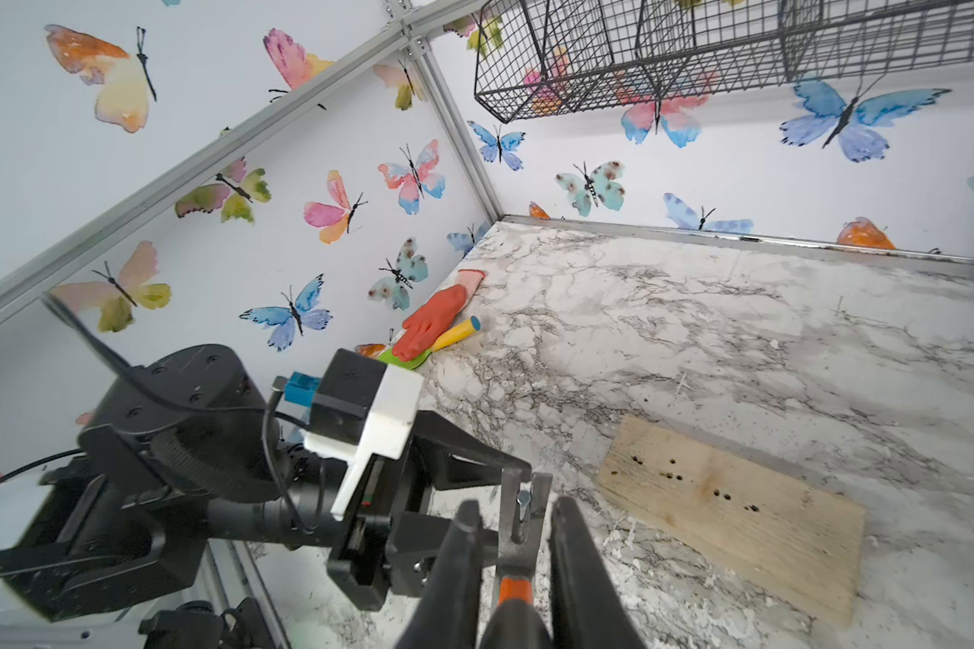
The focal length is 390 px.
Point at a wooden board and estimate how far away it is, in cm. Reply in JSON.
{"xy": [776, 529], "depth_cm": 31.6}
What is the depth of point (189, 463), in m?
0.181
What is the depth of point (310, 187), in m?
0.666
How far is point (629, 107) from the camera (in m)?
0.589
